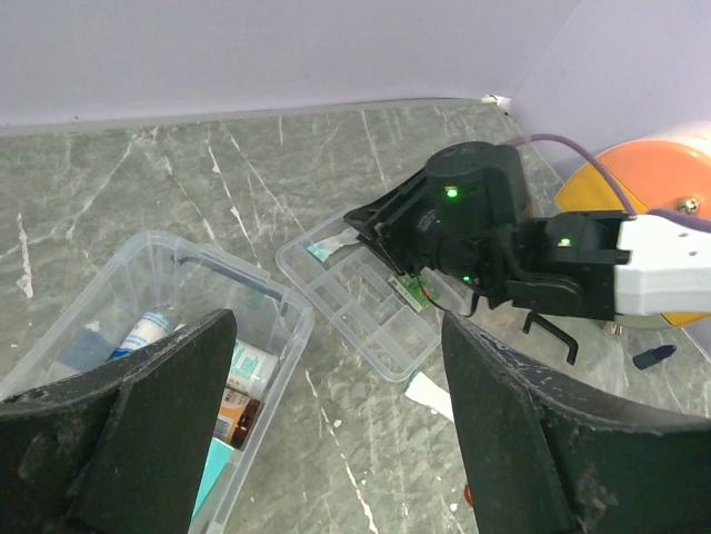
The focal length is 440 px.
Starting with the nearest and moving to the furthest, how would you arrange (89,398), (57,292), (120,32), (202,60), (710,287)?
1. (89,398)
2. (710,287)
3. (57,292)
4. (120,32)
5. (202,60)

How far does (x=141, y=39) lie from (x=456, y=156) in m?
0.418

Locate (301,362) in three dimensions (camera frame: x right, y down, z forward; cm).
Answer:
(-5.7, 9.9, 46.6)

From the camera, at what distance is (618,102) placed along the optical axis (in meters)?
0.748

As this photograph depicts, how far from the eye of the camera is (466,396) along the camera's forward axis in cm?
12.2

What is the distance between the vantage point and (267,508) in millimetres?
383

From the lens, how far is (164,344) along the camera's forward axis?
0.359 feet

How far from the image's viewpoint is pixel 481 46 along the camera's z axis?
0.771m

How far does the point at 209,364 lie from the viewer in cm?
12.9

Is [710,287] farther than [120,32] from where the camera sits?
No

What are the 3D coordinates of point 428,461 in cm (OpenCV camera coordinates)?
(7.7, 19.8, 44.9)

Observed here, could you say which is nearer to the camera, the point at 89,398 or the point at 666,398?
the point at 89,398

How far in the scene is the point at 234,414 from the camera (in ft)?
1.211

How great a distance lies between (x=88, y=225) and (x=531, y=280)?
1.497 ft

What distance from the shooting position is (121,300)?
386 millimetres

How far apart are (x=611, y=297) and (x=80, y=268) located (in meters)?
0.489

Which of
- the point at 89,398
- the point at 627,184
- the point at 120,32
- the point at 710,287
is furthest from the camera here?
the point at 627,184

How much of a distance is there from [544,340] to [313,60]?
51.9 centimetres

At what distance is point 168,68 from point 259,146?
0.148 m

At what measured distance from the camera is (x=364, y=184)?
64.4 centimetres

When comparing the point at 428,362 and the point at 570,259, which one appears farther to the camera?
the point at 428,362

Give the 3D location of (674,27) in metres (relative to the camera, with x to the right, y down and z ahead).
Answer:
(0.488, -0.369, 0.656)

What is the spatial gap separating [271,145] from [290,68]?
12.2 centimetres
